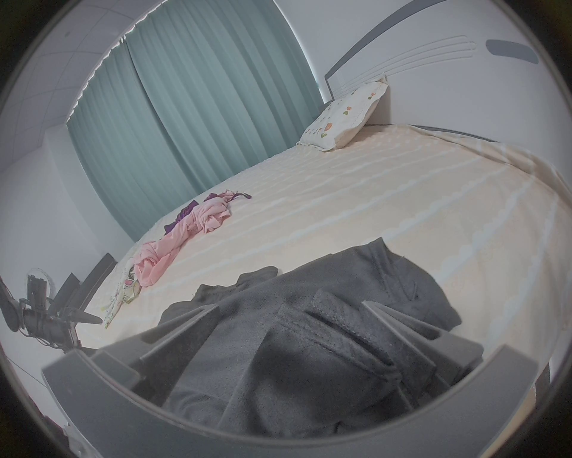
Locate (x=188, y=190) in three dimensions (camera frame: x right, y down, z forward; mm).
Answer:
(-1102, -448, 1550)

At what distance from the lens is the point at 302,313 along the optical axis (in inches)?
4.52

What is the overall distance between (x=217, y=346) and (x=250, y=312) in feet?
0.159

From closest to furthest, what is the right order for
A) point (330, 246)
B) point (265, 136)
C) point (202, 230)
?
point (330, 246) → point (202, 230) → point (265, 136)

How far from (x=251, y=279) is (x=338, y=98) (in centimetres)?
128.4

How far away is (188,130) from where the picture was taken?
124.8cm

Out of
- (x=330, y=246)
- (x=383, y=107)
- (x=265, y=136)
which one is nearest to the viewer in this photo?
(x=330, y=246)

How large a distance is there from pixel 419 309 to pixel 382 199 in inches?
7.42

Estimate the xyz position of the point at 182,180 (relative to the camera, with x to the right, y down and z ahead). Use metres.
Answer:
(-1.144, -0.548, 1.478)

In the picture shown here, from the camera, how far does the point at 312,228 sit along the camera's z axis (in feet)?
0.804

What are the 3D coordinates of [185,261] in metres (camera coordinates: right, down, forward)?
(-0.255, 0.080, 0.349)

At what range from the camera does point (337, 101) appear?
796 mm

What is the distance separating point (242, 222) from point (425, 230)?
36.0 cm

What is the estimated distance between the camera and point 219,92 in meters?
1.093

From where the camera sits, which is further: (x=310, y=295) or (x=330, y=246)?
(x=330, y=246)

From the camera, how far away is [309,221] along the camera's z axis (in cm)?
26.6

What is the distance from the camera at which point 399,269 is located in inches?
4.81

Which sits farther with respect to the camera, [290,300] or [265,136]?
[265,136]

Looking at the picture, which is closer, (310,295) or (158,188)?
(310,295)

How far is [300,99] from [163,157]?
5.106ft

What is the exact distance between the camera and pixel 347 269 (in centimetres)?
14.5

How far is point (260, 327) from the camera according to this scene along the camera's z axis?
0.125 m

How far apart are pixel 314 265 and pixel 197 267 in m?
0.263
